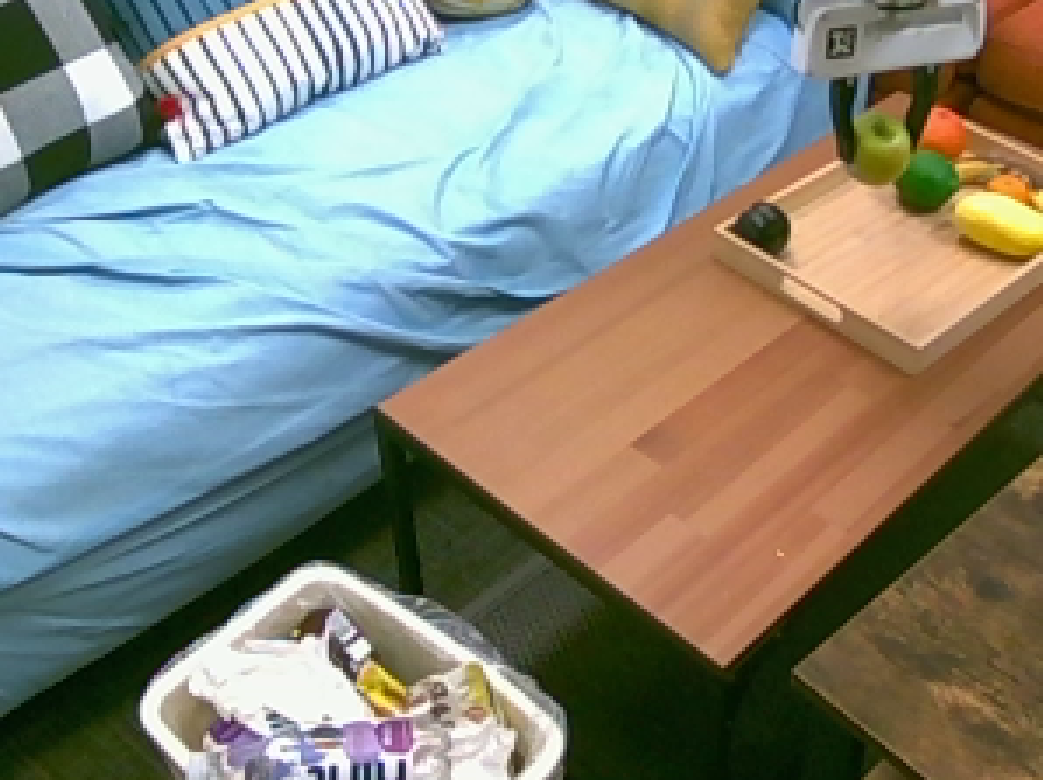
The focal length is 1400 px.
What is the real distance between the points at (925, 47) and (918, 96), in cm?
5.7
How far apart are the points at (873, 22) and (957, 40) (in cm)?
9.8
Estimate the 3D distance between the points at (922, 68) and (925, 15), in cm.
5.7
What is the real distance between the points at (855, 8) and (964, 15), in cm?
12.4
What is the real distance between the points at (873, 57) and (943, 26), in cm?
7.8
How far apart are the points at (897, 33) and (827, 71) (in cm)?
7.9
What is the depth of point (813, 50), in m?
1.31
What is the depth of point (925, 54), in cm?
135.7
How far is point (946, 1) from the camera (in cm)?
133.1
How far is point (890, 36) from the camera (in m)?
1.33
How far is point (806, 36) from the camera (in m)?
1.31
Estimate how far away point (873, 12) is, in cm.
131.4
